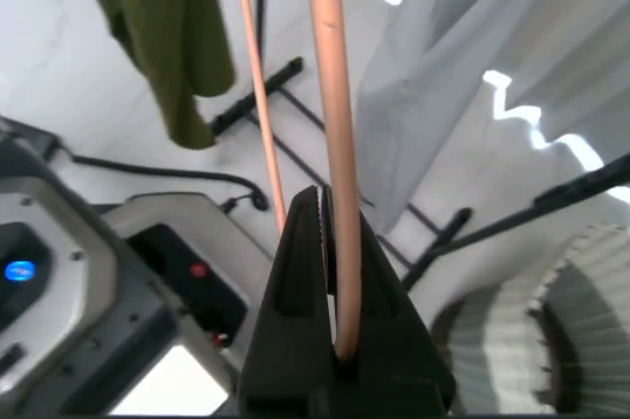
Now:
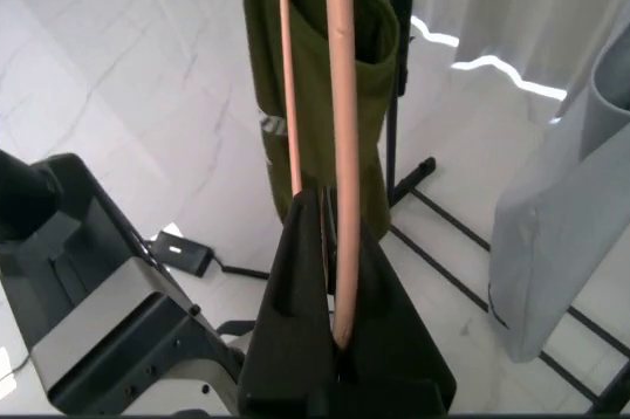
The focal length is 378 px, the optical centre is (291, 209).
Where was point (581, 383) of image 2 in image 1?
[401, 255]
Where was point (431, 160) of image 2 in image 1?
[299, 60]
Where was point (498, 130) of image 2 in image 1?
[362, 38]
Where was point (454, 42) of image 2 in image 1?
out of view
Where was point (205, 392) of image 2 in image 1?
[25, 204]
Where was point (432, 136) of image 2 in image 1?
[302, 37]
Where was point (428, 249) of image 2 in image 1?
[290, 145]
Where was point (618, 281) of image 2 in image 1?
[438, 176]
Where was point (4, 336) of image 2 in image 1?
out of view
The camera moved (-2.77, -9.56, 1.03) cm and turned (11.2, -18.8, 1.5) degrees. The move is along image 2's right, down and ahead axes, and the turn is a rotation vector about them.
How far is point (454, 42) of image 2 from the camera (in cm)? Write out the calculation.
Same point in image 1: out of view, so can't triangulate
Depth by eye ≈ 146.0 cm
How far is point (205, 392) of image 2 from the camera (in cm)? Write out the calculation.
Same point in image 1: (25, 204)
Lens distortion: small
Corrected for the turn = (25, 204) rotated by (-11.2, 18.8, -1.5) degrees = (179, 279)
Disparity in y = 279 - 392 = -113 px
Pixels from centre = 279 - 209 = 70 px
Depth = (focal length * move down - pixels from centre * move ahead) / disparity = (378 * (-9.56) - 70 * 1.03) / (-113) = (-3613.68 - 72.1) / (-113) = -3685.78 / (-113) = 32.6 cm
